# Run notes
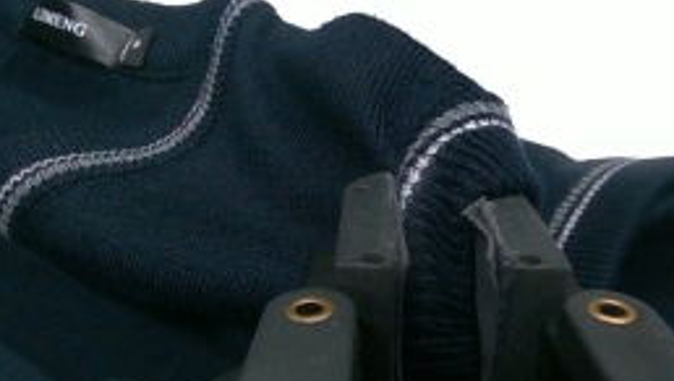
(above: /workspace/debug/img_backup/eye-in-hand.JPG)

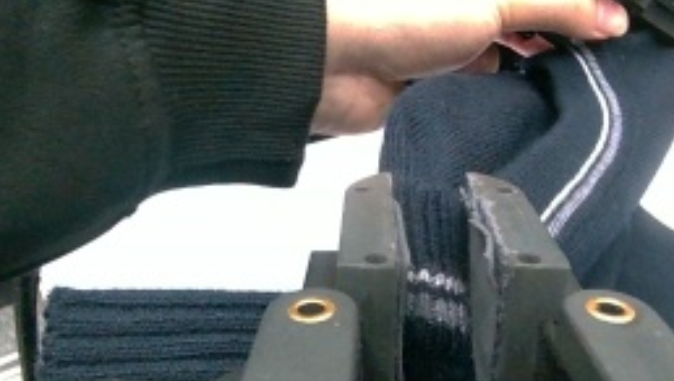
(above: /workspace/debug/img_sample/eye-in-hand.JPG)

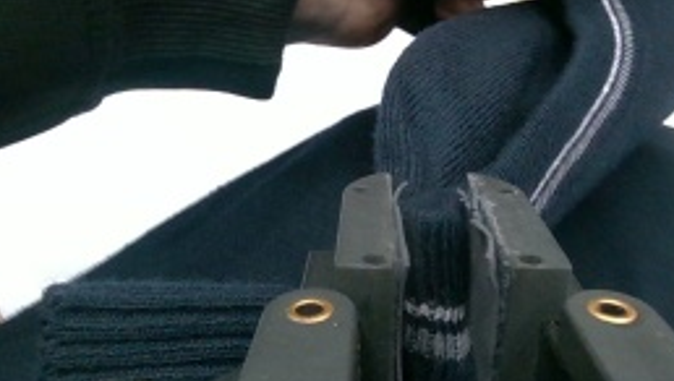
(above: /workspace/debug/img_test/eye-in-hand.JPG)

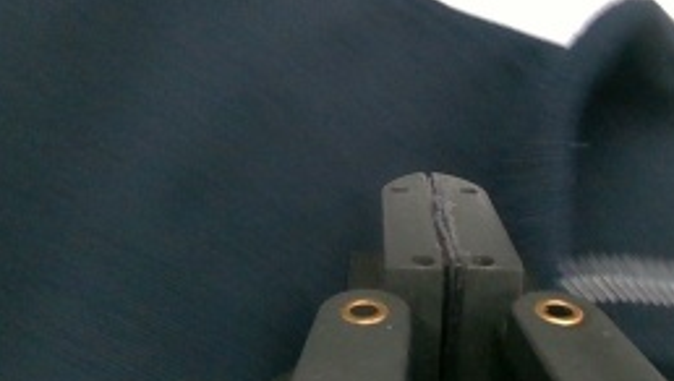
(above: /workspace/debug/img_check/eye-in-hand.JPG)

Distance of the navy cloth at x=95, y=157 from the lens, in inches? 6.7 inches
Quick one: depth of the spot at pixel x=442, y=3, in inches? 8.7 inches
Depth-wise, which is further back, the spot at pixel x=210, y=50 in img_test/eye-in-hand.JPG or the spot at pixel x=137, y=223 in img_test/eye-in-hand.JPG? the spot at pixel x=137, y=223 in img_test/eye-in-hand.JPG
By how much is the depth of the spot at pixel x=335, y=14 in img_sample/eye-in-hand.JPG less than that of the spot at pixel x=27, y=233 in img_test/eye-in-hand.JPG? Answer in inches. 4.2 inches
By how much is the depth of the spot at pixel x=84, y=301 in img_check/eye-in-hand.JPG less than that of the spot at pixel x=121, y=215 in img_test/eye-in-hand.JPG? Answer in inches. 5.8 inches
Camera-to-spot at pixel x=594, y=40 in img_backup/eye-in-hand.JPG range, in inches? 11.0 inches
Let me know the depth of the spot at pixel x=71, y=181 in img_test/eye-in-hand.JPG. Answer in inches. 12.6 inches
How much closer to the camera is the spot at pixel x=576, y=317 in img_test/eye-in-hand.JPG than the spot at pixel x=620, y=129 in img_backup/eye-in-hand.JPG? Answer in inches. 6.1 inches
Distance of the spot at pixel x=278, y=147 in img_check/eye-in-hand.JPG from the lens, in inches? 7.0 inches
